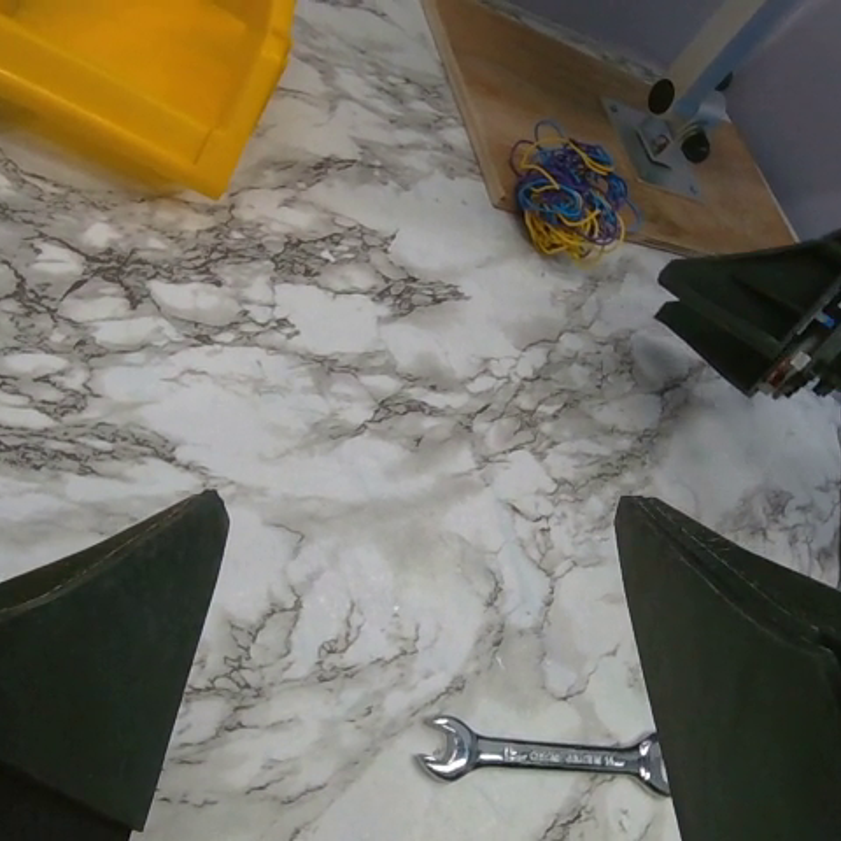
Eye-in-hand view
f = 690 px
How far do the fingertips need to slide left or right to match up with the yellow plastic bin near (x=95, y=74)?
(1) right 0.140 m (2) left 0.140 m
(2)
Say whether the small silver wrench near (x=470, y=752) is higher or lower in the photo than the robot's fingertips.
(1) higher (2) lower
(2)
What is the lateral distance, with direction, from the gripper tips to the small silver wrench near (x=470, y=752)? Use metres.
Right 0.013 m
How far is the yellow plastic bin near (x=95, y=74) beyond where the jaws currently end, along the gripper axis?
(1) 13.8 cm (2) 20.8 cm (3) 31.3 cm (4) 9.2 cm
(2)
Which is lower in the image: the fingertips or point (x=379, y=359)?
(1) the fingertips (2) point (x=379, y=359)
(1)
